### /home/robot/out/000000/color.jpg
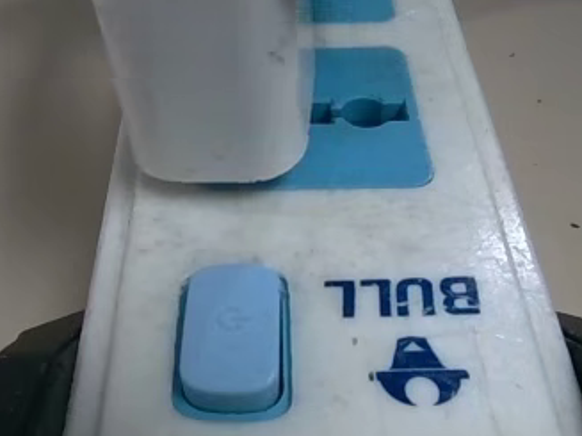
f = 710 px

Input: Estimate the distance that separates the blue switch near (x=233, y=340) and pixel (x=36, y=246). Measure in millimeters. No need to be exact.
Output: 67 millimetres
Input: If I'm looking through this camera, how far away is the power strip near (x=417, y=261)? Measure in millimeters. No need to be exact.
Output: 88 millimetres
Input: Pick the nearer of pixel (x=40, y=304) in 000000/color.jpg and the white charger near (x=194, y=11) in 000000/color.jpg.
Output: the white charger near (x=194, y=11) in 000000/color.jpg
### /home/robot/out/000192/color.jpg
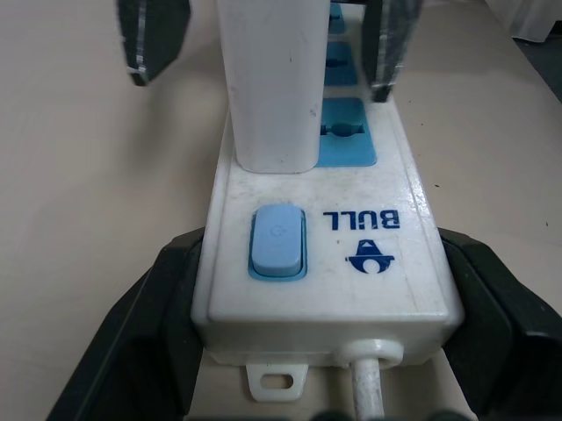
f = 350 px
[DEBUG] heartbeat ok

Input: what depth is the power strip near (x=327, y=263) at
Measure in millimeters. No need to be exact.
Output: 78 millimetres
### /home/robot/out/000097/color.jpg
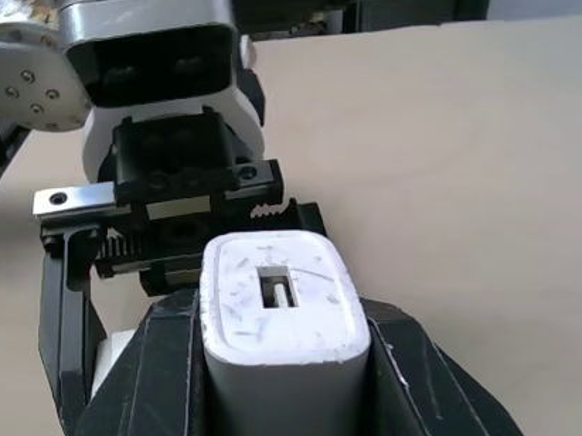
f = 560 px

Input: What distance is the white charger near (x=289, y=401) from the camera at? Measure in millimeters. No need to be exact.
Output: 70 millimetres
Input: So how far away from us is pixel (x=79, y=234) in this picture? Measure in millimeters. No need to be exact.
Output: 157 millimetres
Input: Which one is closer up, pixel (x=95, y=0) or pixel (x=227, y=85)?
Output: pixel (x=95, y=0)
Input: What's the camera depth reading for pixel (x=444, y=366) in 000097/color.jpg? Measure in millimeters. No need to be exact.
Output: 72 millimetres
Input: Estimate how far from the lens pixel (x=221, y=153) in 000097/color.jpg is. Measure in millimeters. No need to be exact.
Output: 173 millimetres
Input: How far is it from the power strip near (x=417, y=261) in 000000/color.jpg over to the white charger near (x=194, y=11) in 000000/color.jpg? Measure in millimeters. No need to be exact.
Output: 40 millimetres
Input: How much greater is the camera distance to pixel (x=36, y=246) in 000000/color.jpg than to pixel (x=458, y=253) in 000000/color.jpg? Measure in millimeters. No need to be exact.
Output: 38 millimetres
